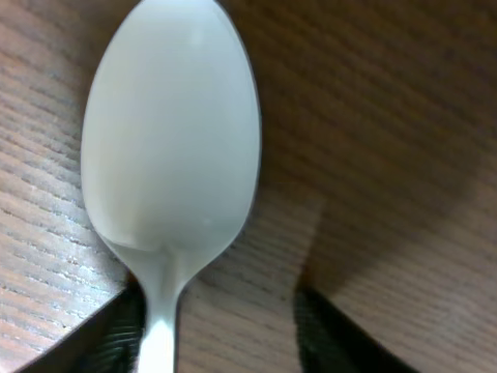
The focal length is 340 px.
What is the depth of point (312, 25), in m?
0.062
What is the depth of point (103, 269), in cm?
8.9
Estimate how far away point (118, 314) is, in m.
0.075
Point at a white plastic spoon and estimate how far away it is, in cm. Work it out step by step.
Pixel: (171, 145)
Edge pixels: (82, 186), (256, 186)
Size in the image = 256 - 82 = 174 px
Physical size ~ 3.8 cm
Depth = focal length * physical size / size in the image = 340 * 3.8 / 174 = 7.4 cm
